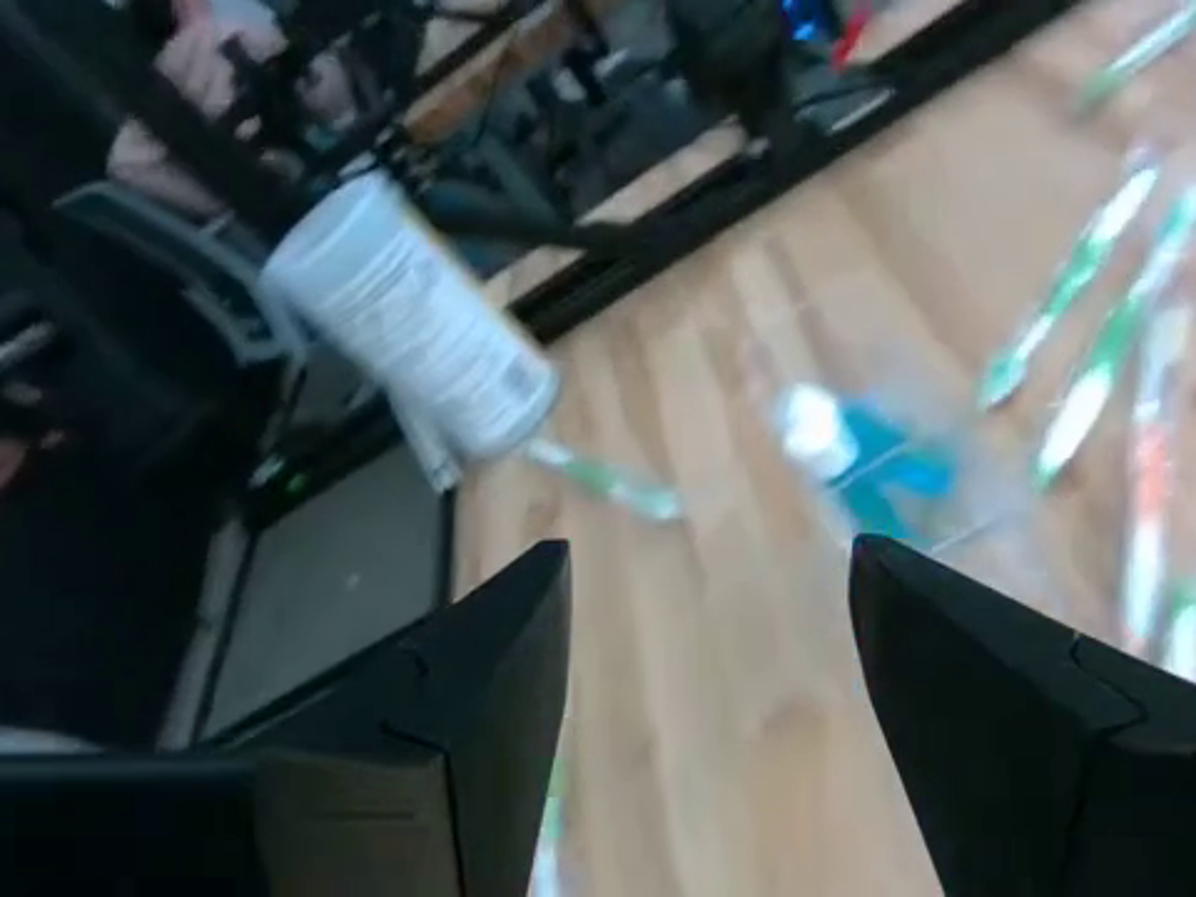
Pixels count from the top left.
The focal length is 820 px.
1. will need to grip the frosted white cup, how wide is it
Roughly is fine.
4 in
2. How much does the frosted white cup measure along its longest side? Roughly is fine.
9 in
3. Camera-to-holder range? Roughly is fine.
14 in
4. Measure the straight-line distance from the frosted white cup near (414, 315) to the holder near (863, 449). Roughly is fine.
14 in
